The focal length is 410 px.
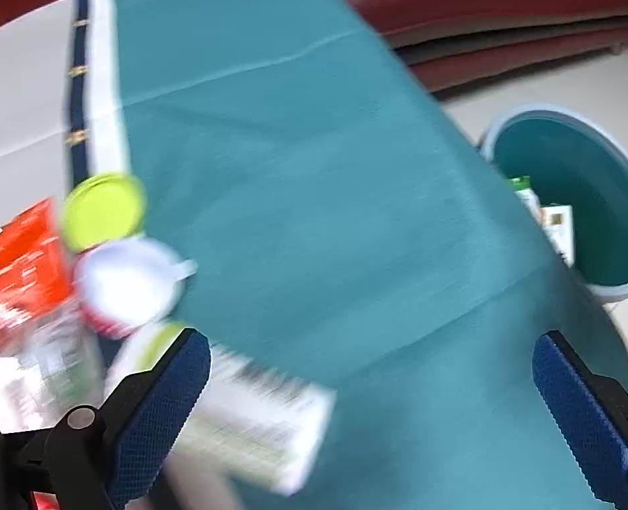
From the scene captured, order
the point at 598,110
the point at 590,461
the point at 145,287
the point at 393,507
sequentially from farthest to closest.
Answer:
the point at 598,110
the point at 145,287
the point at 393,507
the point at 590,461

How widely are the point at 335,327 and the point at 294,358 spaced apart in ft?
0.089

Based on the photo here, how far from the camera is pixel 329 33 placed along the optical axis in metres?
0.301

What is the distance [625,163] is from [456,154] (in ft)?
0.961

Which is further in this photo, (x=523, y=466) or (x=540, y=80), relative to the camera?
(x=540, y=80)

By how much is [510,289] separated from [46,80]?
40.8cm

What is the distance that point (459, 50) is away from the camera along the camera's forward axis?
702 mm

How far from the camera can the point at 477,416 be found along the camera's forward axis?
0.191 meters

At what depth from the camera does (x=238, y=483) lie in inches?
6.95

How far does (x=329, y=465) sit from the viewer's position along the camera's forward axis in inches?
7.16

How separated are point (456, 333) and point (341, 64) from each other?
0.695ft

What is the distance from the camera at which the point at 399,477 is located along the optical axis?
0.179m

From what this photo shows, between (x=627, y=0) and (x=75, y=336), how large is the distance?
1.432 metres

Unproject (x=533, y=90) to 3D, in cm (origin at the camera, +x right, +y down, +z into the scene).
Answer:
(64.7, -49.0, 102.4)

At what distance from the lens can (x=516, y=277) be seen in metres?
0.220

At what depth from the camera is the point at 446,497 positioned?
0.174 metres

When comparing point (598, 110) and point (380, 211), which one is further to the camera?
point (598, 110)

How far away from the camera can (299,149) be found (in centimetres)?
25.9

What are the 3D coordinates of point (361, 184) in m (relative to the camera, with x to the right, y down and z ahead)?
(0.029, -0.043, 0.248)

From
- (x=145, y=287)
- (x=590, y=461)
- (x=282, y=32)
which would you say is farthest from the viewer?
(x=282, y=32)

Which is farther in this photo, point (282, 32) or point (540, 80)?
point (540, 80)

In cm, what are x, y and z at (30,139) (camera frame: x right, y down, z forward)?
(-23.1, -8.4, 26.0)

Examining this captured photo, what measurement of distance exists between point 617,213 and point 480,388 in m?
0.363
